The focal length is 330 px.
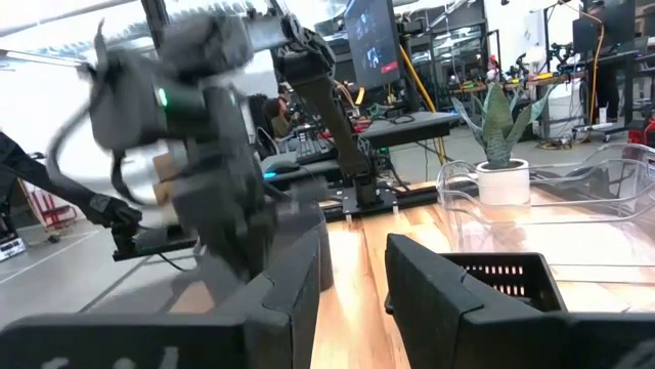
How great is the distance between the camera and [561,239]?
498 millimetres

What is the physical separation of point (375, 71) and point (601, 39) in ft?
12.431

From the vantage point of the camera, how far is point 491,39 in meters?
4.291

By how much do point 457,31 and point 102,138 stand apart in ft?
16.314

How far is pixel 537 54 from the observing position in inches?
154.20

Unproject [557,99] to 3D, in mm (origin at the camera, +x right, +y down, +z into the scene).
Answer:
(2642, -982, 3738)

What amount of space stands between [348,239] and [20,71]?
466.4 centimetres

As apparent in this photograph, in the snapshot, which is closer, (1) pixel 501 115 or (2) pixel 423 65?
(1) pixel 501 115

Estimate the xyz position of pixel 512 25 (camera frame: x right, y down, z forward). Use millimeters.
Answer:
(2364, -2036, 4152)

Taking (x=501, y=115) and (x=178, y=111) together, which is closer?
(x=178, y=111)

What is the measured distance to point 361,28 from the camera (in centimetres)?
125.4

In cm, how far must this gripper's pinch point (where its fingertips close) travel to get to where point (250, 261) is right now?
22.0

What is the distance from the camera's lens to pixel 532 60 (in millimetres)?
3936

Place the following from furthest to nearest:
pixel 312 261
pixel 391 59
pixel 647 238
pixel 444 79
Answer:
pixel 444 79
pixel 391 59
pixel 647 238
pixel 312 261

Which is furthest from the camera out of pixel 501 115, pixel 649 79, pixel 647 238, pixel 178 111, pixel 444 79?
pixel 444 79

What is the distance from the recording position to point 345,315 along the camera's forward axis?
16.90 inches

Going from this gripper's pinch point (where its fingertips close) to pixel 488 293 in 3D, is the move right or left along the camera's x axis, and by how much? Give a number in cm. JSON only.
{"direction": "right", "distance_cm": 2.2}

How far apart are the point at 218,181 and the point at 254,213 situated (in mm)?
46

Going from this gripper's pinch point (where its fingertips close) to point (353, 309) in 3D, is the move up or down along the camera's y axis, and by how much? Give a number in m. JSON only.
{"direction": "down", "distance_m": 0.144}

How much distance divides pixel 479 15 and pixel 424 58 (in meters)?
0.855

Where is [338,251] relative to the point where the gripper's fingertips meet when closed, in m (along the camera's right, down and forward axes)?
(0.013, 0.102, 0.504)

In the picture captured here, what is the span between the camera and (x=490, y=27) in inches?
167.84

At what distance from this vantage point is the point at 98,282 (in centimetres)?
252.7

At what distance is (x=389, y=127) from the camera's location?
1.080 metres

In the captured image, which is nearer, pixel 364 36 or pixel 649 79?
pixel 364 36

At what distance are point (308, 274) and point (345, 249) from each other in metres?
0.552

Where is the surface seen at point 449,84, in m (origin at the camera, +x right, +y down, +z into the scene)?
(1.673, -1.366, 4.439)
